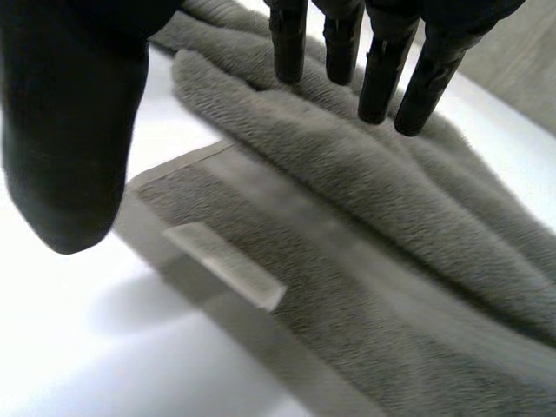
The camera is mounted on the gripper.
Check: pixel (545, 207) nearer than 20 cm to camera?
no
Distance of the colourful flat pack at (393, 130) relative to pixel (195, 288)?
not in frame
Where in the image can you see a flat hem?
(348, 252)
